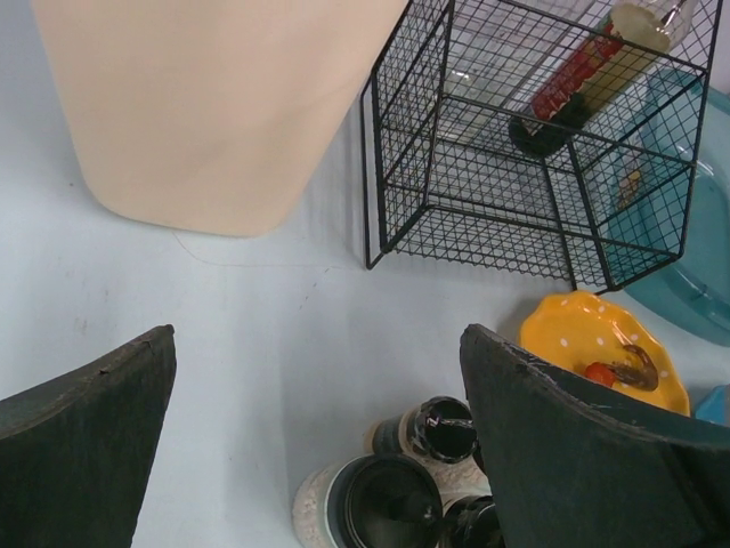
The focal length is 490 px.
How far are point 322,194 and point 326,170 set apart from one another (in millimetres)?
31

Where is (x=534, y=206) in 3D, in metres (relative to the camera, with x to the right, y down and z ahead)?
(0.194, -0.079, 0.587)

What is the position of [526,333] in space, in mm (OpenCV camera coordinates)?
(150, 56, 476)

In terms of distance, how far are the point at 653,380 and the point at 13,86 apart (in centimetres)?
66.8

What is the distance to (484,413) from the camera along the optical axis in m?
0.132

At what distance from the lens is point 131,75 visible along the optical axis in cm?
25.4

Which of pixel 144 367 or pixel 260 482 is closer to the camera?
pixel 144 367

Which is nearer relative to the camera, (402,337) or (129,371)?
(129,371)

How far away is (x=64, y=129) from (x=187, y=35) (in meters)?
0.254

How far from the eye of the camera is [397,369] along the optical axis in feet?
1.419

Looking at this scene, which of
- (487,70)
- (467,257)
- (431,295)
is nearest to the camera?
(431,295)

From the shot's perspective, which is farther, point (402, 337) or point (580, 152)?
point (580, 152)

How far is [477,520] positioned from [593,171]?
44.0 cm

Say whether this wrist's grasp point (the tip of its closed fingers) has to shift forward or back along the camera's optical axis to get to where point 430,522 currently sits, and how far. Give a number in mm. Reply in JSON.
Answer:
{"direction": "forward", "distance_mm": 126}

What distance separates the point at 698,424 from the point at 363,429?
1.108ft

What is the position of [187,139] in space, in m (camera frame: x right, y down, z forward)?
(-0.112, -0.084, 0.299)

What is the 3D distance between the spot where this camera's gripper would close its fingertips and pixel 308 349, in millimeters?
266

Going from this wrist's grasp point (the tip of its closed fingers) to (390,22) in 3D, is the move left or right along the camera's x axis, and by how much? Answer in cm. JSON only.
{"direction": "right", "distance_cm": 2.8}

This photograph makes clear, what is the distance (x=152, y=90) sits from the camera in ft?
0.858

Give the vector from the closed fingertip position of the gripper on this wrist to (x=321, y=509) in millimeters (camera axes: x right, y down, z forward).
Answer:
(-11, 116, 131)

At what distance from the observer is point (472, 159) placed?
0.576 m

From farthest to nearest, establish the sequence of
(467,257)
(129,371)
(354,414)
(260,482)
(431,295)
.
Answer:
(467,257)
(431,295)
(354,414)
(260,482)
(129,371)

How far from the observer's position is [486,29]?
682 millimetres

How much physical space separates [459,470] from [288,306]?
0.190 meters

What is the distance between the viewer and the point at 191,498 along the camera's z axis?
1.081 feet

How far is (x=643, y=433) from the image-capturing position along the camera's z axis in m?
0.072

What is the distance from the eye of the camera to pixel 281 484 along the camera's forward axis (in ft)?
1.167
